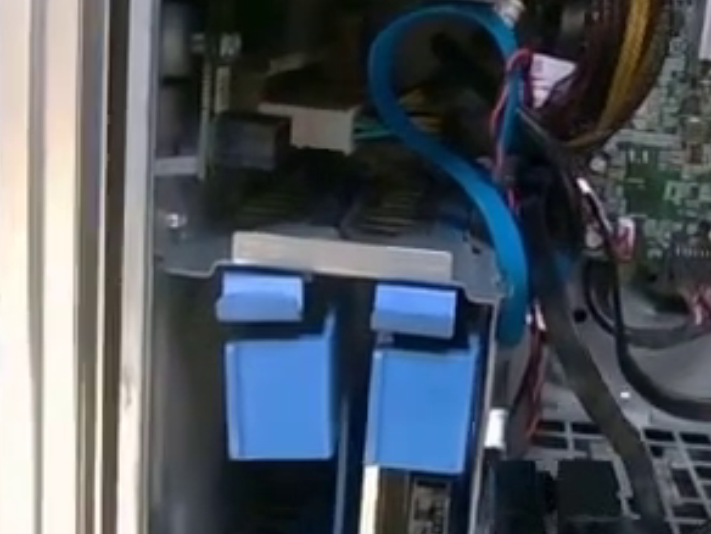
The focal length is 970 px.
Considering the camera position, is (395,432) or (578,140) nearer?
(395,432)

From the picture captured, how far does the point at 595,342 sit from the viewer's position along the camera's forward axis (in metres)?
0.330

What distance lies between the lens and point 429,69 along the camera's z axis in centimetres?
25.5

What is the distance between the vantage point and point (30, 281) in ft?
1.229

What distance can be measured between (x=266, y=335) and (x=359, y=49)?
97 mm

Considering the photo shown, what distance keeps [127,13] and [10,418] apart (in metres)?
0.256

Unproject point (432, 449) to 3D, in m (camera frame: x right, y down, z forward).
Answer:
(0.016, 0.038, 0.202)

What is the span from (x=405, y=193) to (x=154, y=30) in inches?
3.27

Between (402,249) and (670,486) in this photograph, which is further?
(670,486)

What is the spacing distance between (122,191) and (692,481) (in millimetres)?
210

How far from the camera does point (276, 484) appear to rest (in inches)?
12.76

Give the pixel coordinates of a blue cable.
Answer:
[478, 176]

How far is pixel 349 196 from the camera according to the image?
0.764 feet

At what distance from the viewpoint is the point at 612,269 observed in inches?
12.75

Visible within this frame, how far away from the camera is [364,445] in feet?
0.730

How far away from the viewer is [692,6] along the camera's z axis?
11.59 inches

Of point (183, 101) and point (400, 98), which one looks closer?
point (183, 101)

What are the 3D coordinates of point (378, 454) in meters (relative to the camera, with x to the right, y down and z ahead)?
(0.005, 0.039, 0.203)
